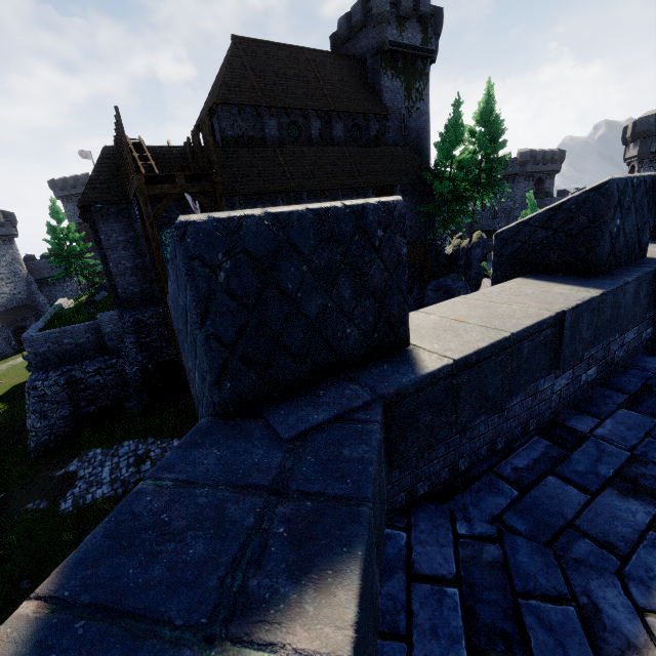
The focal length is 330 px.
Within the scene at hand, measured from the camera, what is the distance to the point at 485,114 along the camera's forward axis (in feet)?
93.2

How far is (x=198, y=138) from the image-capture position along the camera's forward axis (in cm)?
1485

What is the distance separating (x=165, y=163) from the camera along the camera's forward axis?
64.3 feet

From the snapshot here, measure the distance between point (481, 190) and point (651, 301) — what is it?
3161 centimetres

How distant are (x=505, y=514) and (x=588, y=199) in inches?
128

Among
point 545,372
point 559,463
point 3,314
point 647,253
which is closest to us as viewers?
point 559,463

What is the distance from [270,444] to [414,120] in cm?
3705

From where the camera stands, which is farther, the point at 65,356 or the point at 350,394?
the point at 65,356

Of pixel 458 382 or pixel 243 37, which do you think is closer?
pixel 458 382

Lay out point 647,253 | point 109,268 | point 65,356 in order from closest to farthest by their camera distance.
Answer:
point 647,253 < point 65,356 < point 109,268

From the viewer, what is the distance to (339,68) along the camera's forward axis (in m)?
28.4

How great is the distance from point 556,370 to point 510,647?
2.02m

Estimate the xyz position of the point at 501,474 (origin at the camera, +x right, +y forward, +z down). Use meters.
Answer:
(1.32, 2.50, 1.11)

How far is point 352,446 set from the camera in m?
1.40

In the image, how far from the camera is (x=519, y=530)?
6.70ft

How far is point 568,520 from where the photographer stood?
2.08 m

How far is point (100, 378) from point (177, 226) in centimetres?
2069

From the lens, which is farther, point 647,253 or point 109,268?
point 109,268

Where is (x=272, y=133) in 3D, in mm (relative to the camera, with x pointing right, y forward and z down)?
(-4154, 24391, -14444)

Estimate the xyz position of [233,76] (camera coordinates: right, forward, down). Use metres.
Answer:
(-6.67, 23.08, -17.71)

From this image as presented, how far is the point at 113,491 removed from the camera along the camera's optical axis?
12820 mm

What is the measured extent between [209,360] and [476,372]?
1666mm

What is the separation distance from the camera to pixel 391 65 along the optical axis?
94.0ft
